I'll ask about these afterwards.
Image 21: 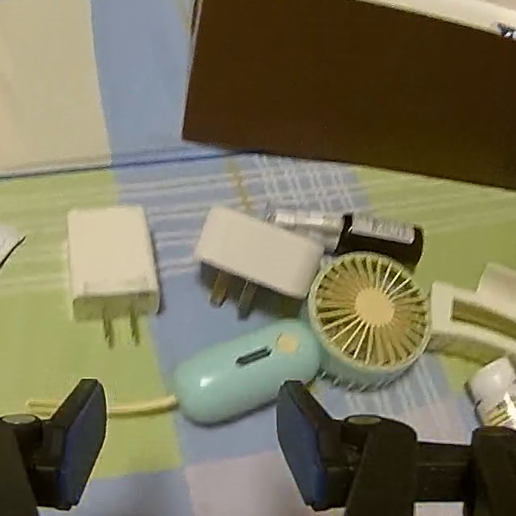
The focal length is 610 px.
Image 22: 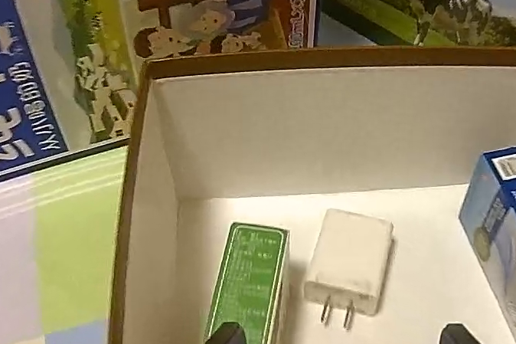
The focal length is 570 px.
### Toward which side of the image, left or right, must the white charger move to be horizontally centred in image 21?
Right

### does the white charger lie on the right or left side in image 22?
Right

